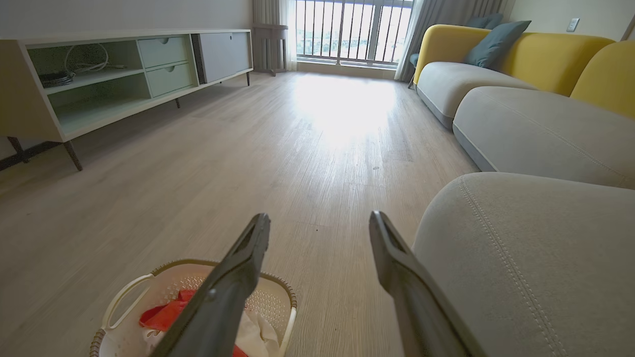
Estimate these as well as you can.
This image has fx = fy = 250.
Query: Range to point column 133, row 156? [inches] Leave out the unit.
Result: 48
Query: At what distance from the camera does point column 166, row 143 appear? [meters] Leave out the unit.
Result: 1.35
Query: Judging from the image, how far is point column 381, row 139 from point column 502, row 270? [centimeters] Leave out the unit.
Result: 129
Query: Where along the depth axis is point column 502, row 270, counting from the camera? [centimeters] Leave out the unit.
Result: 31
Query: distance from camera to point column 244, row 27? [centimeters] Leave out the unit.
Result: 305
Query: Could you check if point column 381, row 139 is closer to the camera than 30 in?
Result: No
